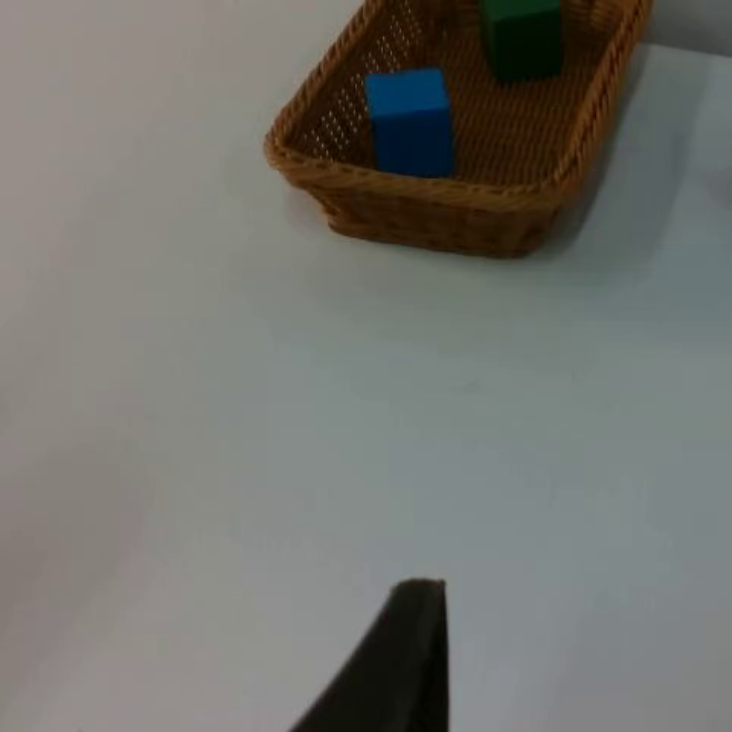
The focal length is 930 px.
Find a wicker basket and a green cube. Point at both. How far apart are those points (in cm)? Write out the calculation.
Wicker basket: pixel (528, 138), depth ~ 64.1 cm
Green cube: pixel (522, 29), depth ~ 65.6 cm
Difference in the image plane ~ 7.9 cm
Depth difference = 65.6 - 64.1 = 1.5 cm
Distance = sqrt(difference in the image plane**2 + depth difference**2) = sqrt(7.9**2 + 1.5**2) = 8.0 cm
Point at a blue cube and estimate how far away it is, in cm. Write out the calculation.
Pixel: (406, 99)
Edges: (372, 128), (449, 121)
Span in pixels = sqrt((449 - 372)**2 + (128 - 121)**2) = 77 px
Physical span ~ 4.9 cm
Depth = focal length * physical span / span in pixels = 930 * 4.9 / 77 = 59.2 cm
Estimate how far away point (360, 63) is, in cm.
64.2
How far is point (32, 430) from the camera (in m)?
0.508
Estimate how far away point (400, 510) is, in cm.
46.2
